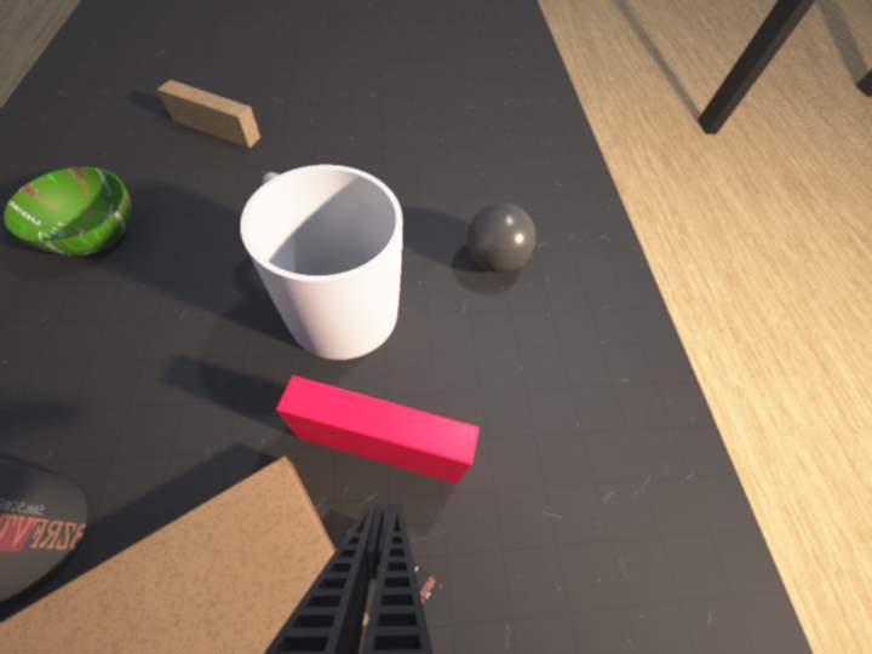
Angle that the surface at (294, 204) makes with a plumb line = 1°
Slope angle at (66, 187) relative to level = 71°
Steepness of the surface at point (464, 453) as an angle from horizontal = 1°
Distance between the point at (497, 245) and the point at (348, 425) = 17.8 cm
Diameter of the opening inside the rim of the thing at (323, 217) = 8.5 cm
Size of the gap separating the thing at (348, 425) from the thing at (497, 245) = 14.4 cm
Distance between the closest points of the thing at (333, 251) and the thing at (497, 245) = 6.7 cm
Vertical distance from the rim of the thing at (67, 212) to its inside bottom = 3.2 cm
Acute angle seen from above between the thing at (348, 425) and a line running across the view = 14°
